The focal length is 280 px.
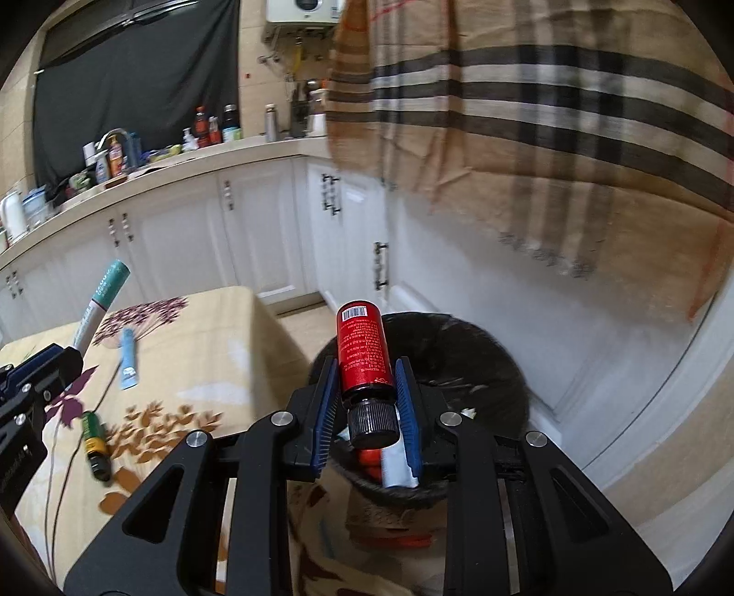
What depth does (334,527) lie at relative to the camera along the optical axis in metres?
0.38

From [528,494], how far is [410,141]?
0.39 meters

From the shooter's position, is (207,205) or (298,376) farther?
(207,205)

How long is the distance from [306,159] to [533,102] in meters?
0.98

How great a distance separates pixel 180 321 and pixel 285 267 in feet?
3.05

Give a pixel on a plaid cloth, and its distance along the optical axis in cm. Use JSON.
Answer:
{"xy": [550, 115], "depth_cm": 16.7}

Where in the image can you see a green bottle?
(94, 438)

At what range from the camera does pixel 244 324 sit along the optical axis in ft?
0.96

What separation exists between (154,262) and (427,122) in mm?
1108

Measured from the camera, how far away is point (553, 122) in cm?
16.7

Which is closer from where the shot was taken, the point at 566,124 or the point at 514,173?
the point at 566,124

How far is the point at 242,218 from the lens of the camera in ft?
3.29

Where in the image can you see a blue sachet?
(127,362)

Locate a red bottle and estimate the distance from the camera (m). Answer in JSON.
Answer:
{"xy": [365, 353], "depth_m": 0.119}

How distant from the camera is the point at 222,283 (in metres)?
1.09

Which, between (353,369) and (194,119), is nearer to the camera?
(353,369)

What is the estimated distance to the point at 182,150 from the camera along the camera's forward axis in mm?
1158

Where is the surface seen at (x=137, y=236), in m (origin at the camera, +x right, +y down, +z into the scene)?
(-0.897, -0.227, 0.807)

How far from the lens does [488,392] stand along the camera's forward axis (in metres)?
0.35

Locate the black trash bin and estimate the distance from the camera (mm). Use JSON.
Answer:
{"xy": [481, 362], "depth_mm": 379}

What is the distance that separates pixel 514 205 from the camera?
0.794 ft

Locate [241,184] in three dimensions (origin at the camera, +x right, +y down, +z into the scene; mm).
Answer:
(-479, -418, 936)

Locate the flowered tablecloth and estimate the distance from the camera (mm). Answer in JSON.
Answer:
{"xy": [207, 348], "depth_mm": 260}
